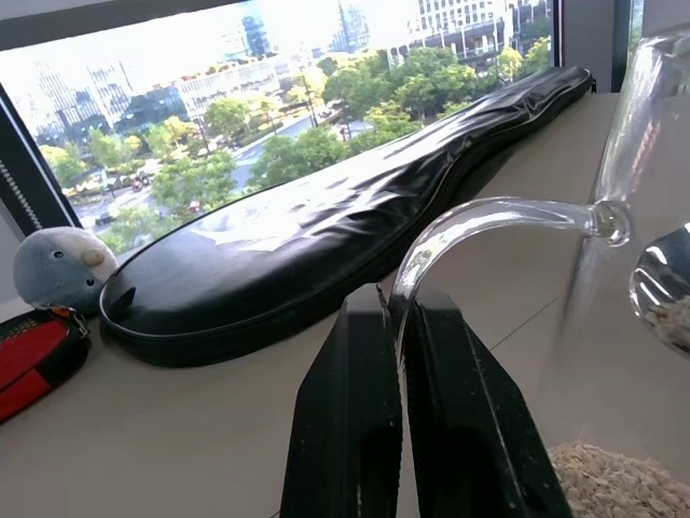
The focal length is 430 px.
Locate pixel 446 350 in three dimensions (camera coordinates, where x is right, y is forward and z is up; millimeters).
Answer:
(15, 69, -14)

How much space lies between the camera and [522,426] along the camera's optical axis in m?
0.061

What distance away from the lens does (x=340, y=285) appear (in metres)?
0.221

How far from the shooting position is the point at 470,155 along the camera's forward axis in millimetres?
310

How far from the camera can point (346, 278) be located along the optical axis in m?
0.223

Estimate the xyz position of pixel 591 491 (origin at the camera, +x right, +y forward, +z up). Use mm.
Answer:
(62, 110, -59)

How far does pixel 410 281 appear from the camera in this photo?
8.7cm

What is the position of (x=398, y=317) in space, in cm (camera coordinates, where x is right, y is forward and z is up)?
(0.9, 8.5, -1.1)

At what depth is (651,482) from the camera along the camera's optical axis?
11.1 cm

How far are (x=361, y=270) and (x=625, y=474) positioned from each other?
142 millimetres

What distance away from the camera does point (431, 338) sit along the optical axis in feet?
0.233

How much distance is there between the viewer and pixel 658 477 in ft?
0.369

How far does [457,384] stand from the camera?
0.209 ft
